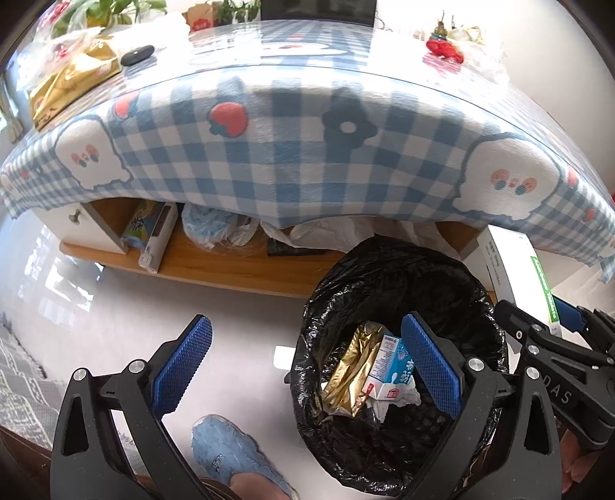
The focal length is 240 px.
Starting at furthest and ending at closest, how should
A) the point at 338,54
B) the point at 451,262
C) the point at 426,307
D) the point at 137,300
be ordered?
the point at 137,300
the point at 426,307
the point at 451,262
the point at 338,54

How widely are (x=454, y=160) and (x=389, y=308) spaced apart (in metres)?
0.265

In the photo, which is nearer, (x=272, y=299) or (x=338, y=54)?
(x=338, y=54)

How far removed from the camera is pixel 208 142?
0.395ft

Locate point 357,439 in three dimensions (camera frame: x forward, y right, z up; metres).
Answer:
(0.245, 0.071, -0.257)

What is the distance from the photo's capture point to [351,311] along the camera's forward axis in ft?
0.969

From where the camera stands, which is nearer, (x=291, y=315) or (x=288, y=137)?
(x=288, y=137)

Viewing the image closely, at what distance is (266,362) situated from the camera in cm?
44.0

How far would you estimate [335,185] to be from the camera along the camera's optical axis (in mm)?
147

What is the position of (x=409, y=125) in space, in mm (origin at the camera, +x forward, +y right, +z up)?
(104, 55, 67)

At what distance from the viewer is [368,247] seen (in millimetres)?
249

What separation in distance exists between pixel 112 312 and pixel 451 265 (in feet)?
2.455

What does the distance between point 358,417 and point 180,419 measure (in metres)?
0.372

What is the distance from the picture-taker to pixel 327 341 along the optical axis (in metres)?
0.283

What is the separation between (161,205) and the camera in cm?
37.9

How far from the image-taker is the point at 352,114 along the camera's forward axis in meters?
0.104

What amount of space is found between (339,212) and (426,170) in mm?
69

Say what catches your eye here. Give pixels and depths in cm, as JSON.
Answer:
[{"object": "worktop", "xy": [292, 127], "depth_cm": 11.3}, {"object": "carton", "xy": [390, 365], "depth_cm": 32.1}]
